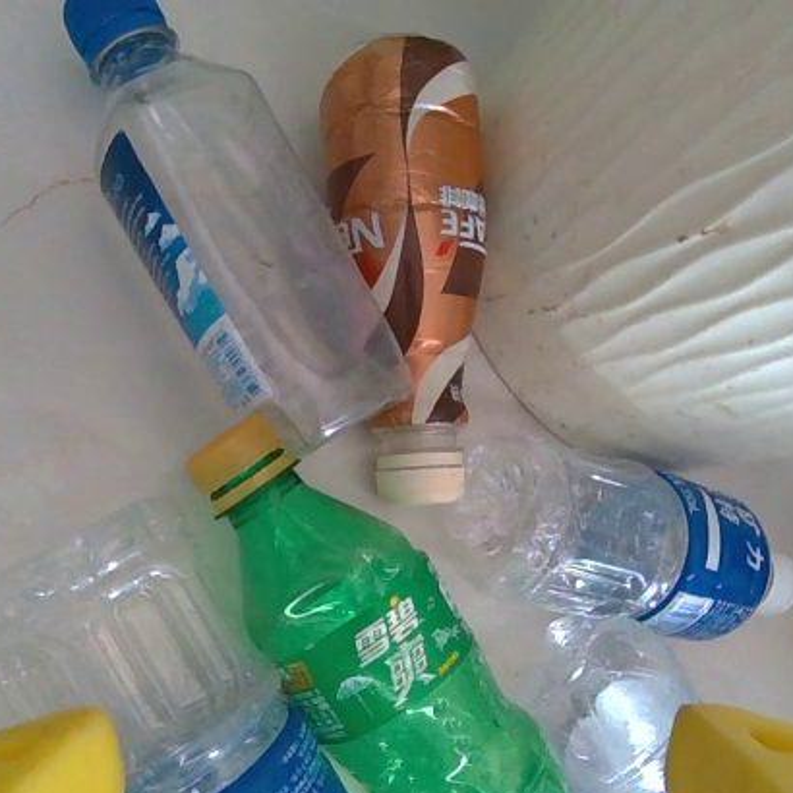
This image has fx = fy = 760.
<question>Looking from the bottom of the picture upward, is the brown coffee-labelled bottle located at (409, 215) seen later than the green soda bottle located at (380, 677)?</question>
<answer>Yes.</answer>
<question>Scanning upward from the bottom edge of the image, which of the green soda bottle located at (380, 677) or the brown coffee-labelled bottle located at (409, 215) do you hit first?</question>
<answer>The green soda bottle.</answer>
